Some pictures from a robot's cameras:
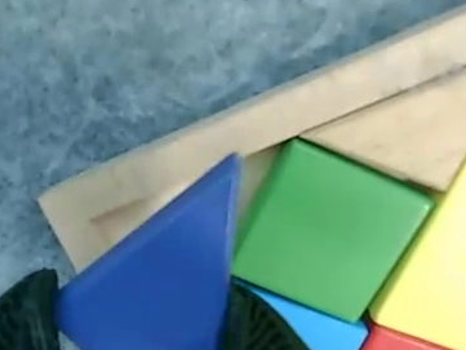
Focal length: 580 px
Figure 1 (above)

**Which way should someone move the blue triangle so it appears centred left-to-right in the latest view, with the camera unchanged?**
Right

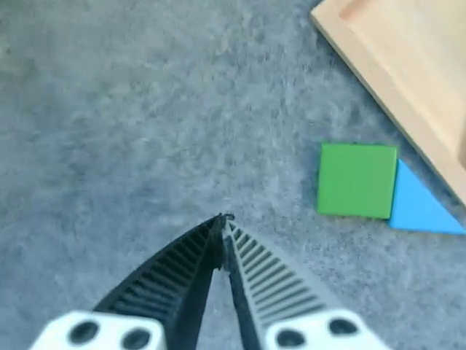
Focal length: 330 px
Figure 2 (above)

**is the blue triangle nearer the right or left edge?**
Right

